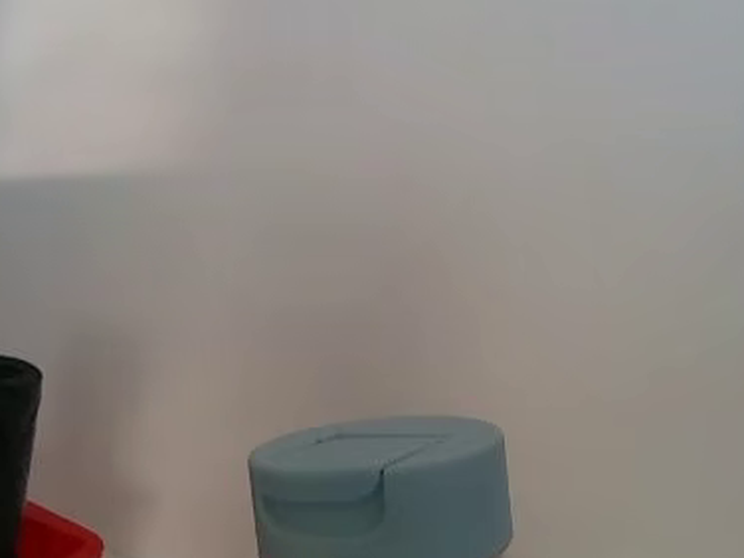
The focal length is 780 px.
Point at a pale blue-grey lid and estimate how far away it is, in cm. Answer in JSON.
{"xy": [378, 503], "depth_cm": 12.8}
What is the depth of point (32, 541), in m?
0.402
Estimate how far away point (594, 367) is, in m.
0.417
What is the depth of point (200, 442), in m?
0.489
